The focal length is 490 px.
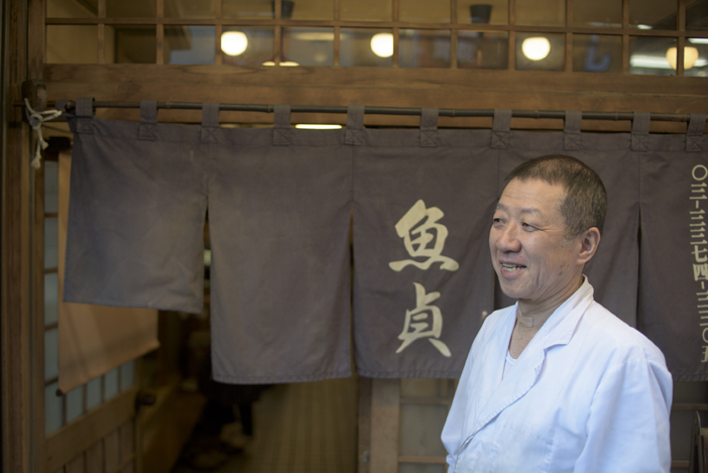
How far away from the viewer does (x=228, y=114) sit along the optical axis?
10.1ft

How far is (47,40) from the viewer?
3.17 meters

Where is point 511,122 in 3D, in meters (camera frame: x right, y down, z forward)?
(0.99, -0.72, 3.09)

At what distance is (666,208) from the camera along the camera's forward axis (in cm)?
305

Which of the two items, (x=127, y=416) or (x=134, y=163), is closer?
(x=134, y=163)

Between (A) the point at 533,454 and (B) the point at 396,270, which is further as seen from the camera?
(B) the point at 396,270

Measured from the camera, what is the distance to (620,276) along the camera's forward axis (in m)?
3.03

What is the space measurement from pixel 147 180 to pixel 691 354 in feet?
11.6

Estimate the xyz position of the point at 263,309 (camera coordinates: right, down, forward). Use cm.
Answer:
(-56, 45, 299)

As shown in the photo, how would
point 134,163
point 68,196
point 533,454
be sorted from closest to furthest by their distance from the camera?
1. point 533,454
2. point 134,163
3. point 68,196

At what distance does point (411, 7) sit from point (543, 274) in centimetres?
225

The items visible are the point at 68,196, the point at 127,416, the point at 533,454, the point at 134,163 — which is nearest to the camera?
the point at 533,454

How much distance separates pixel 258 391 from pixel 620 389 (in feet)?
19.9

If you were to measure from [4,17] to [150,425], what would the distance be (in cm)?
469

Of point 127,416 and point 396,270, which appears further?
point 127,416

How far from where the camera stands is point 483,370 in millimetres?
1911

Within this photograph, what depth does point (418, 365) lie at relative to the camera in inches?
121

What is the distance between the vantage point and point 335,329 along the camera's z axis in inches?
119

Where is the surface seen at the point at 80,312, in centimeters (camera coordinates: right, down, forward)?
(-199, 55, 349)

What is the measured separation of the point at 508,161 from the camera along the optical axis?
301 cm

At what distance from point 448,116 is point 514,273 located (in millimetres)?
1579

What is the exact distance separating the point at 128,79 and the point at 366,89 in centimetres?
153

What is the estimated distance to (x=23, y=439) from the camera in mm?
3001
